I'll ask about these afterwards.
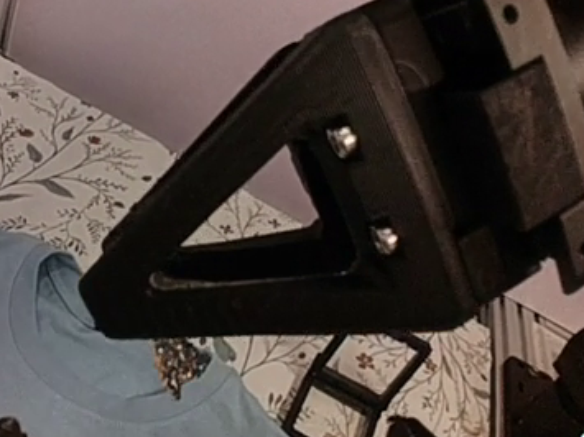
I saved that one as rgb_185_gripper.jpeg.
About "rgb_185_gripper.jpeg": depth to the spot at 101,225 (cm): 47.2
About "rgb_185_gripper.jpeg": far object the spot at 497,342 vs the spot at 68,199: spot at 497,342
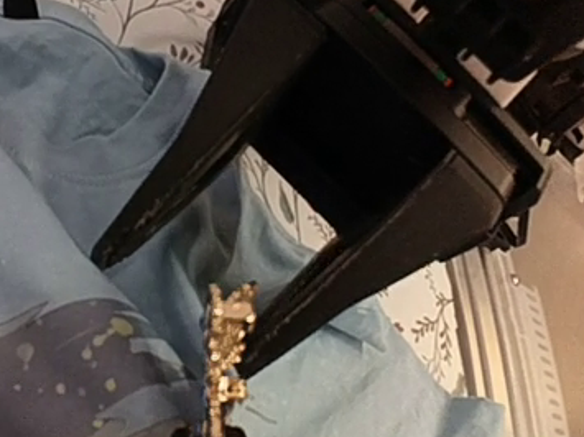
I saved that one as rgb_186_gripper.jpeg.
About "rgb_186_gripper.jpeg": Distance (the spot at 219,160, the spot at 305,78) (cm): 3.8
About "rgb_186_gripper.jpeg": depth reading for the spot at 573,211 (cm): 65.2
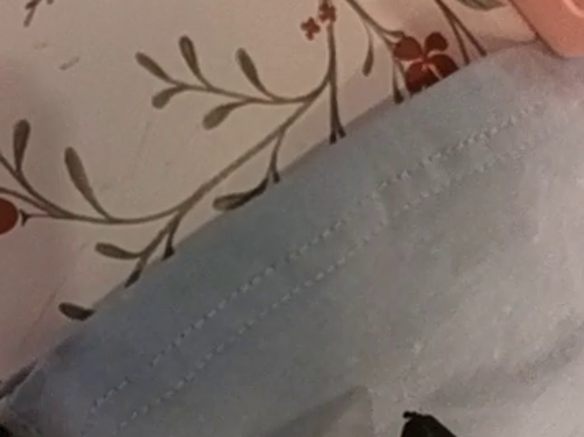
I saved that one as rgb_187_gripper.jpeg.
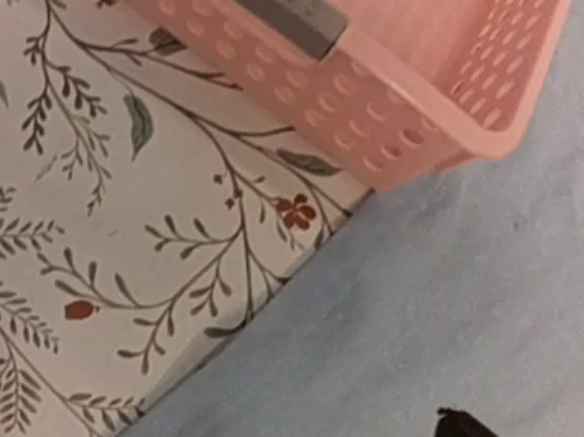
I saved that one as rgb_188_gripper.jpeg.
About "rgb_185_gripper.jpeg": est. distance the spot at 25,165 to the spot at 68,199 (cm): 5.9
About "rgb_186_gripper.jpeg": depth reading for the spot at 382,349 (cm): 26.5
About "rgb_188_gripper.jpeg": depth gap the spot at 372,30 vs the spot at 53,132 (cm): 5.4
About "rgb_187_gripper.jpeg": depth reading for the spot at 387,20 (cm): 11.3
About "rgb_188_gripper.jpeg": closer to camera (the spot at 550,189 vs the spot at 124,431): spot at 124,431
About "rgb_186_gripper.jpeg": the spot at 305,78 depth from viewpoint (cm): 15.1
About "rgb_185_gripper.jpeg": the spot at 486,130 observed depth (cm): 9.1
